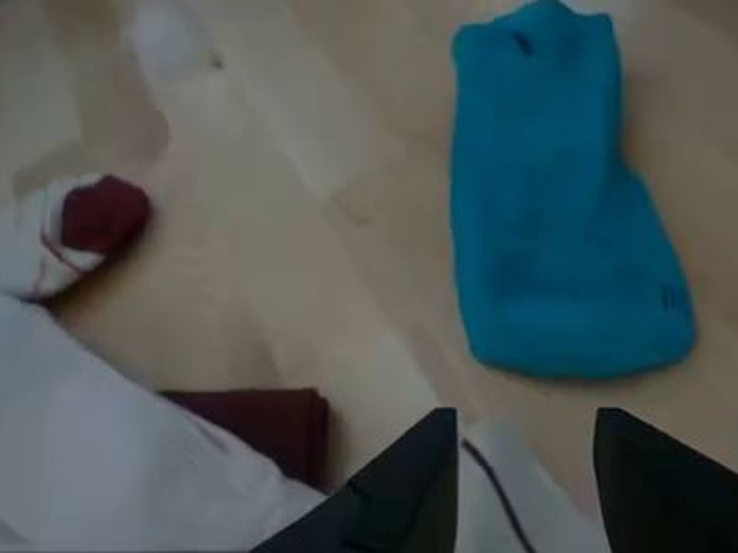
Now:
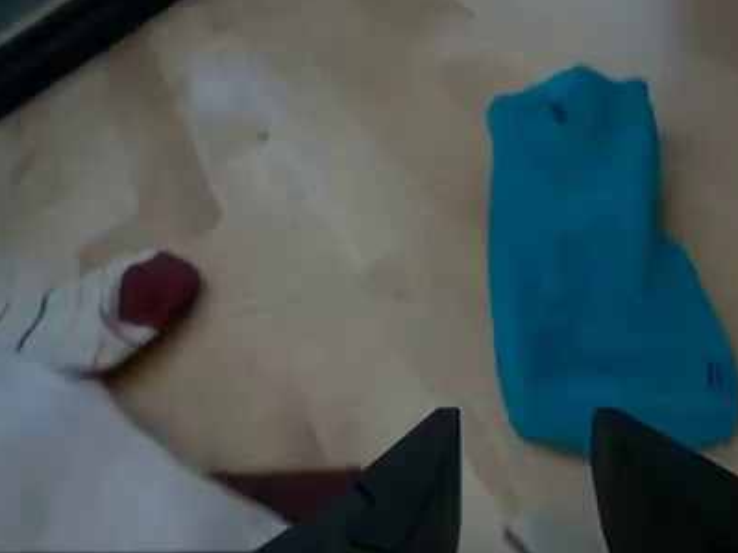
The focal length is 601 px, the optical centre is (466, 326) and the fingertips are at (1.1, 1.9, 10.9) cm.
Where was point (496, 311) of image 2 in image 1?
[457, 238]
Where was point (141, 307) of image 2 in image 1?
[86, 233]
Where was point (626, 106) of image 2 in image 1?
[591, 39]
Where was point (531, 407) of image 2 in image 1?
[491, 333]
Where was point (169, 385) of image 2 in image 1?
[118, 310]
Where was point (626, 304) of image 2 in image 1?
[585, 230]
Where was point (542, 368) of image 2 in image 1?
[502, 293]
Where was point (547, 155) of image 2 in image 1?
[512, 84]
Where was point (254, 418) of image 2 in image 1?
[208, 342]
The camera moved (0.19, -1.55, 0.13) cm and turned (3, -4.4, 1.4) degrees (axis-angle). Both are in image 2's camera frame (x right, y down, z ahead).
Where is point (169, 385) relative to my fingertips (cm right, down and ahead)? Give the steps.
Match in image 1: (118, 310)
Lens distortion: small
Corrected for the turn = (118, 310) rotated by (-3, 4.4, -1.4) degrees = (177, 349)
Shift in y = 349 − 385 = -36 px
Pixels from centre = 349 − 326 = 23 px
Depth = (focal length × move down − pixels from centre × move ahead) / shift = (601 × (-1.55) − 23 × 0.13) / (-36) = (-931.55 − 2.99) / (-36) = -934.54 / (-36) = 26.0 cm
Right of the camera ≈ -13.0 cm
Down from the camera ≈ 2.6 cm
From the fingertips = (right, down, depth) − fingertips = (-13.0, 2.6, 26.0) − (1.1, 1.9, 10.9) = (-14.1, 0.7, 15.1) cm
Would closing now pinch that exact spot? no
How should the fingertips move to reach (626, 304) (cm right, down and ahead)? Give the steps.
Match in image 1: (585, 230)
Lens distortion: small
Corrected for the turn = (585, 230) rotated by (-3, 4.4, -1.4) degrees = (631, 257)
Shift in y = 257 − 304 = -47 px
Pixels from centre = 257 − 326 = -69 px
Depth = (focal length × move down − pixels from centre × move ahead) / shift = (601 × (-1.55) − (-69) × 0.13) / (-47) = (-931.55 − (-8.97)) / (-47) = -922.58 / (-47) = 19.6 cm
Right of the camera = (x − centre x) × depth / focal length = (626 − 466) × 19.6 / 601 = 5.2 cm
Down from the camera = (y − centre y) × depth / focal length = (304 − 326) × 19.6 / 601 = -0.7 cm
From the fingertips = (right, down, depth) − fingertips = (5.2, -0.7, 19.6) − (1.1, 1.9, 10.9) = (4.1, -2.6, 8.7) cm
Would closing now pinch that exact spot? no
